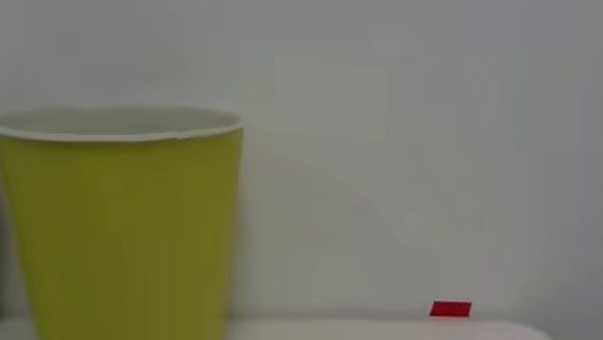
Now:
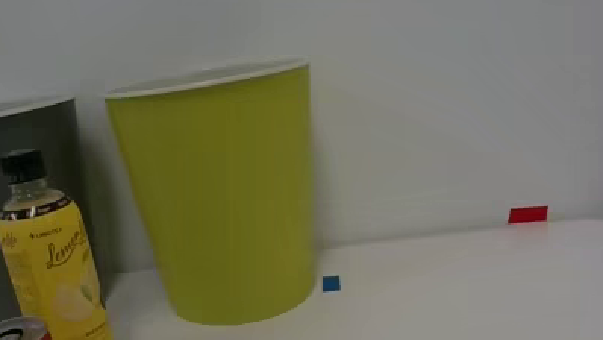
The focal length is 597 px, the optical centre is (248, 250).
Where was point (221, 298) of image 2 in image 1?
out of view
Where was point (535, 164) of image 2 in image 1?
[465, 259]
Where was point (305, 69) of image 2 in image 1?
[238, 133]
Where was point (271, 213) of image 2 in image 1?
[179, 293]
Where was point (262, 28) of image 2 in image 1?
[196, 70]
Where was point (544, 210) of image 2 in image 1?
[467, 306]
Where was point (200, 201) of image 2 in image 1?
[95, 271]
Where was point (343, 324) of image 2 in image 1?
out of view
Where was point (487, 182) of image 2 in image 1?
[414, 271]
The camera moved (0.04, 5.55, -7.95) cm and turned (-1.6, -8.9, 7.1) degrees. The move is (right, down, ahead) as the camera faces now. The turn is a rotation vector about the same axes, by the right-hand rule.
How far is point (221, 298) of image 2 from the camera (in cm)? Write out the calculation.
In image 1: out of view, so can't triangulate
Depth by eye ~ 57.2 cm
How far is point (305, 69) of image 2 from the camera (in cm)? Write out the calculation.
In image 1: (238, 133)
Lens distortion: small
With the camera's turn undone = (238, 133) rotated by (1.6, 8.9, -7.1) degrees = (316, 111)
Disparity in y = 111 - 69 = 42 px
Pixels from centre = 111 - 250 = -139 px
Depth = (focal length * move down - pixels from centre * move ahead) / disparity = (597 * 5.55 - (-139) * (-7.95)) / 42 = (3313.35 - 1105.05) / 42 = 2208.3 / 42 = 52.6 cm
